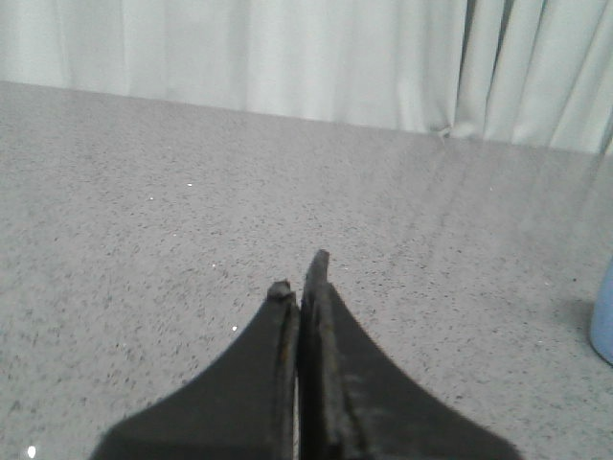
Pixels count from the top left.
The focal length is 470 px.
Estimate depth: the spot at (528, 313). Answer in centimeters. No need to be exact. Number only.
39

Relative to the camera, is the spot at (382, 293) nearer than the spot at (3, 16)?
yep

Quick one: depth of the spot at (238, 91) (centimeters)? No need to be exact. Number only.
74

